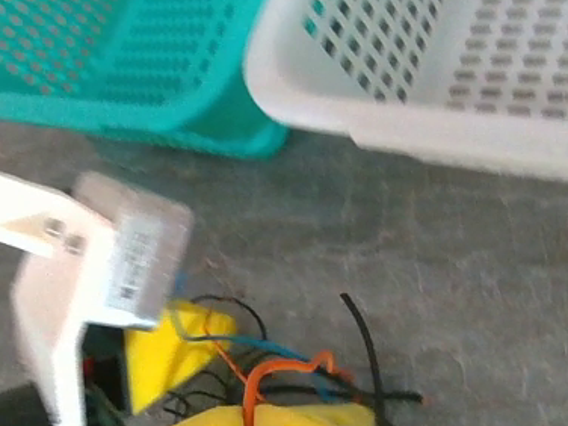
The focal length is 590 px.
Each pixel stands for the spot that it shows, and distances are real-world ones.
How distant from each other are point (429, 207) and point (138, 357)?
0.156 meters

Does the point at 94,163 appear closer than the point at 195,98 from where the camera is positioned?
No

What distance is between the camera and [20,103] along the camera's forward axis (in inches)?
12.00

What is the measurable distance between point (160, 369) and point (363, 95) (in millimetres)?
160

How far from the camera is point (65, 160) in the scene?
1.443 feet

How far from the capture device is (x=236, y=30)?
250mm

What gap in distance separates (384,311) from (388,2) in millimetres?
150

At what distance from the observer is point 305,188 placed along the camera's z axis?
0.332m

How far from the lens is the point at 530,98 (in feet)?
0.937

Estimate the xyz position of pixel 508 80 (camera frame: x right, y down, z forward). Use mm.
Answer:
(110, -65, 295)

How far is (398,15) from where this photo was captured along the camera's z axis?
29.6 centimetres

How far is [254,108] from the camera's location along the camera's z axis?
28.7 cm

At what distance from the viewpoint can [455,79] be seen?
1.016 ft

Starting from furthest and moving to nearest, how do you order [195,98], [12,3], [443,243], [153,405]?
[12,3] > [153,405] > [443,243] > [195,98]

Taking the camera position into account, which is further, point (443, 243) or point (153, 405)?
point (153, 405)

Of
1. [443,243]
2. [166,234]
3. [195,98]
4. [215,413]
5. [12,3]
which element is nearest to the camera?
[215,413]

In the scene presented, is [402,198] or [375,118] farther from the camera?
[402,198]

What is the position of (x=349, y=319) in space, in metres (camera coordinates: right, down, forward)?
(0.032, 0.052, 0.290)

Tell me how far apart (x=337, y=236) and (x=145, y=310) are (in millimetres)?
152

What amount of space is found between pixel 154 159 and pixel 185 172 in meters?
0.032

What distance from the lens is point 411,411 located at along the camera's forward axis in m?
0.261

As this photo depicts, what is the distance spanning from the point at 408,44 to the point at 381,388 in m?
0.169

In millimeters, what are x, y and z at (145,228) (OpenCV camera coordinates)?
(-41, 5, 171)
